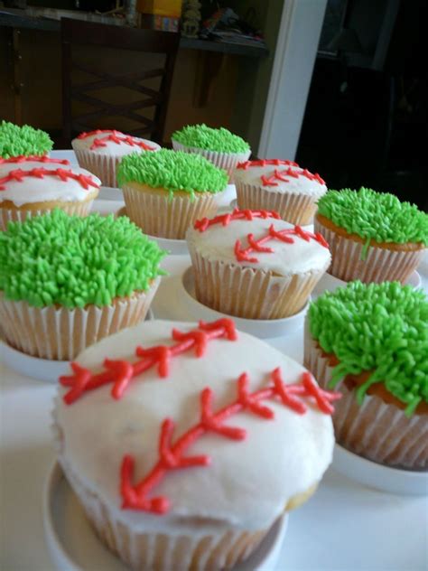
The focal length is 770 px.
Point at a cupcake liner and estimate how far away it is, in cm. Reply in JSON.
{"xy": [250, 289], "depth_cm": 35.8}
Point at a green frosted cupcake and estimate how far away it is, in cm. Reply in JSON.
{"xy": [169, 191], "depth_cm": 41.6}
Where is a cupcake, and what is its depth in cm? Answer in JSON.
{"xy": [255, 263], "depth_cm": 35.3}
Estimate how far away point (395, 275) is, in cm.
40.7
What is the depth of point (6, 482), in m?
0.28
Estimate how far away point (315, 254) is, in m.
0.37
